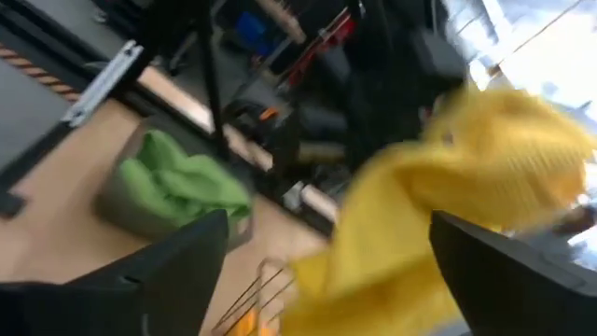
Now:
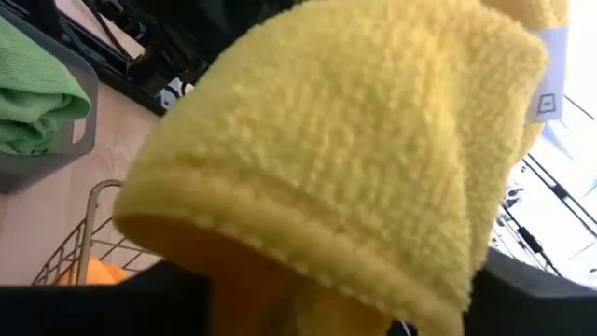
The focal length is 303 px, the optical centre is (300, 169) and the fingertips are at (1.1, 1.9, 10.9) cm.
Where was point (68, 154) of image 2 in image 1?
[237, 241]
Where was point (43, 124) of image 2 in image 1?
[229, 222]
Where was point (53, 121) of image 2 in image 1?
[231, 220]
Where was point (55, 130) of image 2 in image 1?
[231, 225]
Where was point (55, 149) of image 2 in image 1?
[232, 237]
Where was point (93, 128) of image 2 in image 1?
[251, 224]
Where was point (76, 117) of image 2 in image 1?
[243, 217]
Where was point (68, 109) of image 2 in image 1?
[239, 212]
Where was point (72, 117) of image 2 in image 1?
[241, 217]
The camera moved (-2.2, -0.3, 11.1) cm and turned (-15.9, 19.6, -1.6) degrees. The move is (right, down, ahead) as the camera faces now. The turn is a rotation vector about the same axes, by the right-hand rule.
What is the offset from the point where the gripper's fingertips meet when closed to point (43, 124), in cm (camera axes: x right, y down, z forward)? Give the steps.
Same point in image 1: (229, 222)
Lens distortion: small
Corrected for the turn = (229, 222) rotated by (15.9, -19.6, 1.6) degrees = (105, 134)
Parallax in x = 105 - 43 = 62 px
Pixels from centre = 105 - 300 = -195 px
Depth = (focal length * move right - pixels from centre * move ahead) / parallax = (303 * (-2.2) - (-195) * 11.1) / 62 = (-666.6 - (-2164.5)) / 62 = 1497.9 / 62 = 24.2 cm
Right of the camera ~ -20.9 cm
Down from the camera ~ -3.6 cm
Offset = (right, down, depth) - fingertips = (-20.9, -3.6, 24.2) - (1.1, 1.9, 10.9) = (-22.0, -5.5, 13.3) cm
Would the fingertips close on that exact spot? no
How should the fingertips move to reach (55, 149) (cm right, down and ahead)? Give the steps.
Same point in image 1: (232, 237)
Lens distortion: small
Corrected for the turn = (232, 237) rotated by (15.9, -19.6, 1.6) degrees = (111, 151)
Parallax in x = 111 - 55 = 56 px
Pixels from centre = 111 - 300 = -189 px
Depth = (focal length * move right - pixels from centre * move ahead) / parallax = (303 * (-2.2) - (-189) * 11.1) / 56 = (-666.6 - (-2097.9)) / 56 = 1431.3 / 56 = 25.6 cm
Right of the camera ~ -21.0 cm
Down from the camera ~ -1.7 cm
Offset = (right, down, depth) - fingertips = (-21.0, -1.7, 25.6) - (1.1, 1.9, 10.9) = (-22.1, -3.6, 14.7) cm
Would the fingertips close on that exact spot? no
